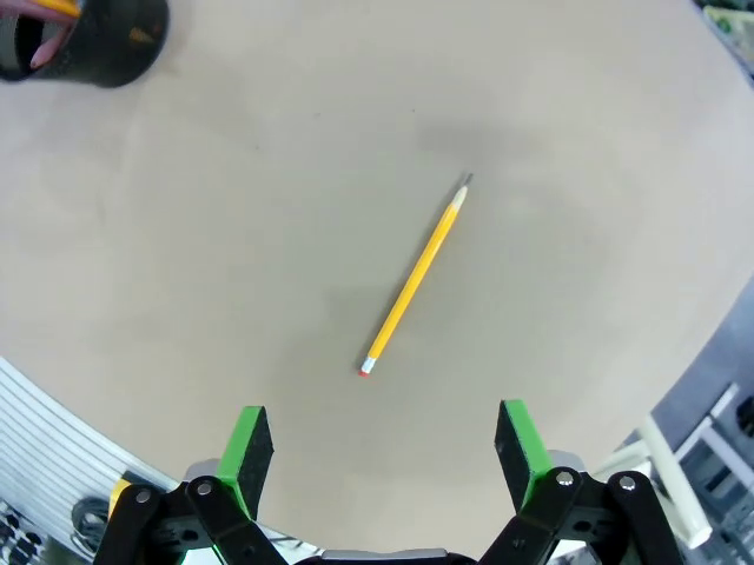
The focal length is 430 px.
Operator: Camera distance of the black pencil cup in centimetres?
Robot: 17.7 cm
